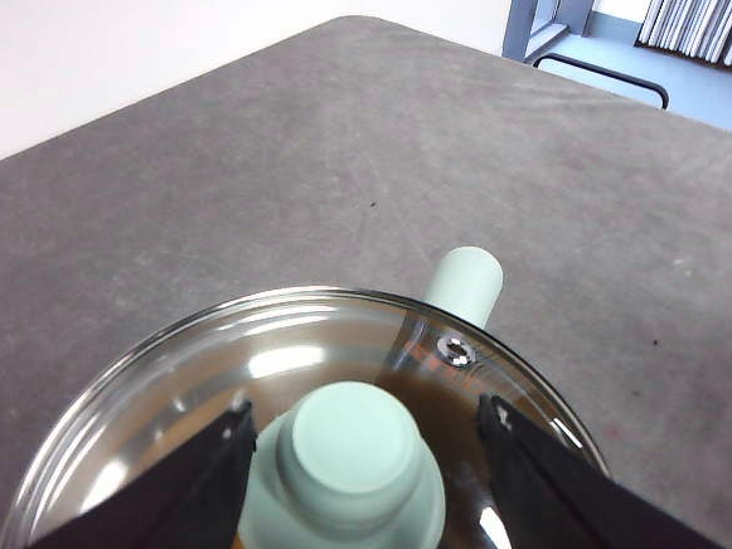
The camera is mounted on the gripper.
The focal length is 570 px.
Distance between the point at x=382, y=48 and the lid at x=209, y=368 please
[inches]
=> Around 25.4 in
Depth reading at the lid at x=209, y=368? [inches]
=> Around 7.2 in
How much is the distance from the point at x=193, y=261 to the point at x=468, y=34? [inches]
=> Around 37.2 in
